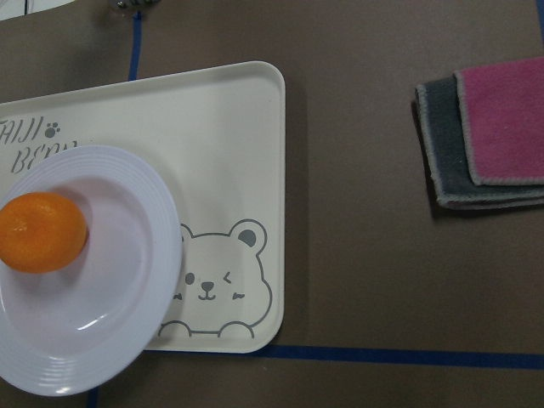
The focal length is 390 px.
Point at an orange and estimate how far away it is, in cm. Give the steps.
Location: (42, 224)
Edges: (43, 192), (43, 272)
Apparent span = 272 - 192 = 80 px
Actual span ≈ 7.2 cm
Depth = focal length × actual span / apparent span = 390 × 7.2 / 80 = 35.1 cm
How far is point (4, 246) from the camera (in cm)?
33.7
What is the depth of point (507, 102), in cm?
30.9
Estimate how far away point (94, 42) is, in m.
0.457
